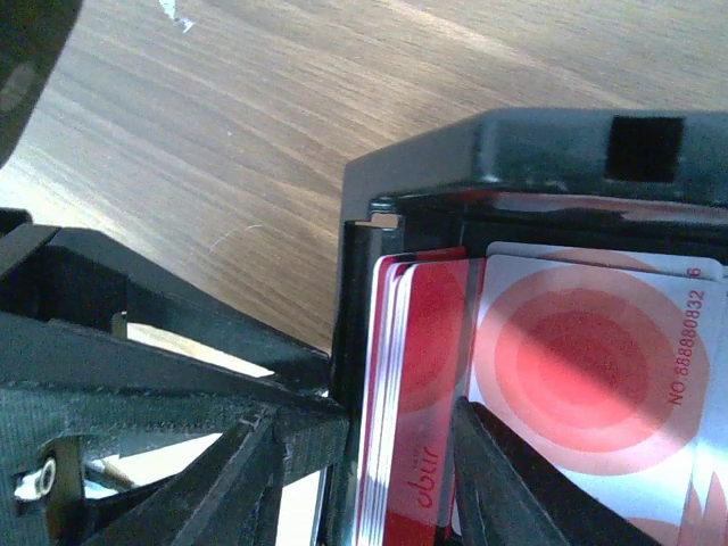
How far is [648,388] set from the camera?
4.06 inches

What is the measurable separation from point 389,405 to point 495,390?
0.036 meters

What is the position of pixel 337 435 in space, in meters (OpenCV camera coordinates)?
(-0.007, 0.038, 0.106)

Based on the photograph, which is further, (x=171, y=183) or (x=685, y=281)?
(x=171, y=183)

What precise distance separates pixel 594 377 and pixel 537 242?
35 mm

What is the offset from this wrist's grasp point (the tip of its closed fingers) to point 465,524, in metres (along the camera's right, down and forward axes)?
(0.020, 0.018, -0.006)

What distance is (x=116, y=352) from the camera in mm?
84

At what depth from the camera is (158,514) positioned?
0.178 feet

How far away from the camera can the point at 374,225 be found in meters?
0.095

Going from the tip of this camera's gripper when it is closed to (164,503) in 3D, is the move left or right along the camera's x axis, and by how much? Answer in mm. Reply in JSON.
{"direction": "left", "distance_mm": 26}

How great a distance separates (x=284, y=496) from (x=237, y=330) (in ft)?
0.254

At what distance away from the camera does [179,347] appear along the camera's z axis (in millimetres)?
172

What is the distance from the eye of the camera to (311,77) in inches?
5.69

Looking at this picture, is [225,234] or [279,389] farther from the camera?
[225,234]

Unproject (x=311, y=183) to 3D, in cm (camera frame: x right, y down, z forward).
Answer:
(-1.8, -3.0, 14.7)

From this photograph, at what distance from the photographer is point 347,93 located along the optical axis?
0.140 metres

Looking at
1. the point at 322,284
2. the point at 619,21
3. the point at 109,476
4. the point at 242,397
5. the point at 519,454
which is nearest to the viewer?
the point at 519,454

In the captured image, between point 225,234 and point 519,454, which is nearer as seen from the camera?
point 519,454

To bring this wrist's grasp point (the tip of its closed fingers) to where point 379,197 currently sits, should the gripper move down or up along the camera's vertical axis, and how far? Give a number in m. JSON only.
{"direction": "up", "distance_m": 0.048}

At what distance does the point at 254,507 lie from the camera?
8.0 cm

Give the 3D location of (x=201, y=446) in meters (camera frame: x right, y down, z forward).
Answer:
(-0.064, 0.067, 0.174)

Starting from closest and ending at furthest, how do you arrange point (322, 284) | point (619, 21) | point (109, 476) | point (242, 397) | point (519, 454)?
1. point (519, 454)
2. point (242, 397)
3. point (619, 21)
4. point (322, 284)
5. point (109, 476)

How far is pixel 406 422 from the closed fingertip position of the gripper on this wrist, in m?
0.010

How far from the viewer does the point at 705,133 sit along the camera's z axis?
0.045 meters

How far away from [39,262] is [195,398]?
0.054 metres

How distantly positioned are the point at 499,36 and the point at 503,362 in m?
0.089
